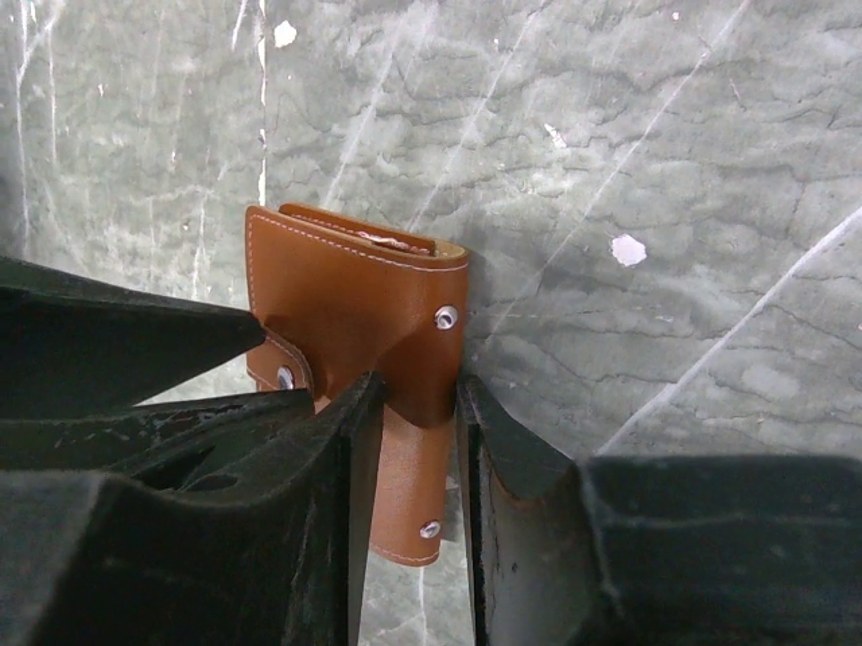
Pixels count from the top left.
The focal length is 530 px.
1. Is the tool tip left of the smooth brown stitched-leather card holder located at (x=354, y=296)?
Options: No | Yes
No
